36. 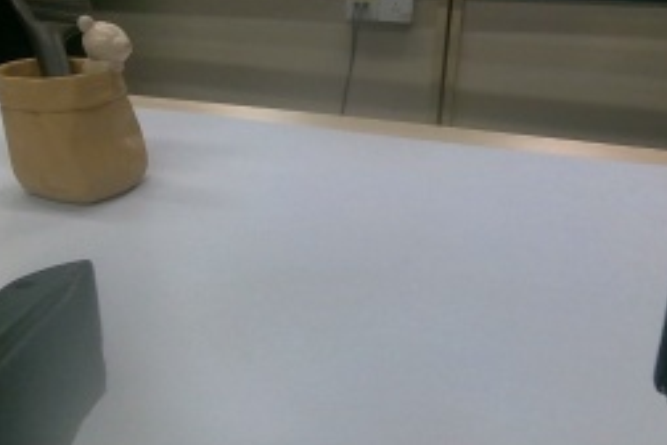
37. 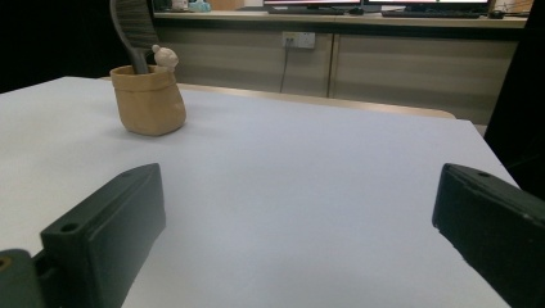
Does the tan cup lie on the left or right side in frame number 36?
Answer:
left
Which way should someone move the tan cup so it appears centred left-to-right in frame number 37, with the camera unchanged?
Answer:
right
